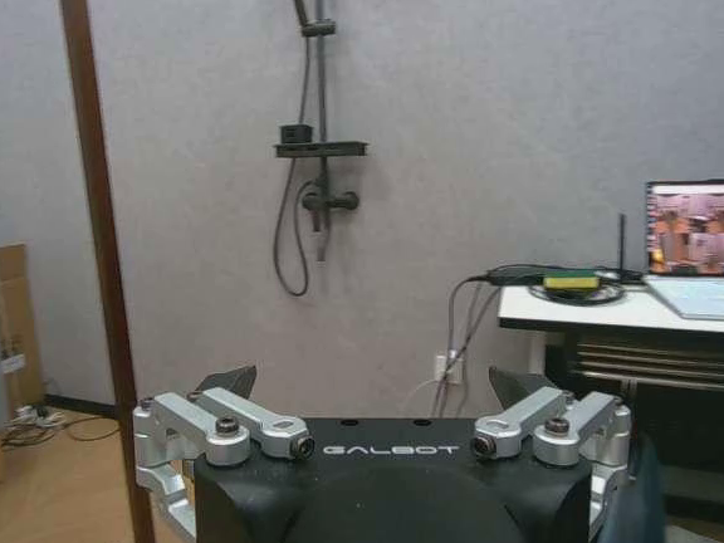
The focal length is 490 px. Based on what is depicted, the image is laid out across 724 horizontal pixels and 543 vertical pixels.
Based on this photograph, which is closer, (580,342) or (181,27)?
(580,342)

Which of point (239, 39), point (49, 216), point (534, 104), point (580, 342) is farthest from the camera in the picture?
point (49, 216)

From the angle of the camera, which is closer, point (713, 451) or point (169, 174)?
point (713, 451)

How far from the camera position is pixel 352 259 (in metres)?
1.648

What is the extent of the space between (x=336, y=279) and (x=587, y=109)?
0.913 meters

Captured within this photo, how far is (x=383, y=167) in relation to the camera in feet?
5.104

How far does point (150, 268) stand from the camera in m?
1.910

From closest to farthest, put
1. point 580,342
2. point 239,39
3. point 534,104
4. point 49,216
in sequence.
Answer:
point 580,342
point 534,104
point 239,39
point 49,216

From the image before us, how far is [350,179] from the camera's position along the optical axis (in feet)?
5.235

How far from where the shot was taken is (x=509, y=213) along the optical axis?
4.818 ft

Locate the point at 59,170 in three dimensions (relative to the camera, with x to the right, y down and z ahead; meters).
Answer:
(-1.234, -0.414, 1.959)

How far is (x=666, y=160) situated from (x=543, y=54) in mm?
437

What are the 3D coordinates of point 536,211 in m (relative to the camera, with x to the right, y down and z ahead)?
(0.509, -0.176, 1.446)

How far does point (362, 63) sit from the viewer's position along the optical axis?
1.508 metres

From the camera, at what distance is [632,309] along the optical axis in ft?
3.416

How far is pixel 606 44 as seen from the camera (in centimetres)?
130.7

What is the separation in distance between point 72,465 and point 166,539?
66.4 cm

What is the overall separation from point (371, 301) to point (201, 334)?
710 millimetres

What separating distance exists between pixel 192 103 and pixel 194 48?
0.185 m

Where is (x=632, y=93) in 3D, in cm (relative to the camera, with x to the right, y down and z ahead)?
(72.3, -47.6, 131.2)

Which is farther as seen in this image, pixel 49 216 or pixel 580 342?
pixel 49 216

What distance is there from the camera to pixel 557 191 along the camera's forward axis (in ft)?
4.654

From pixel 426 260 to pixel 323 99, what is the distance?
0.597 metres
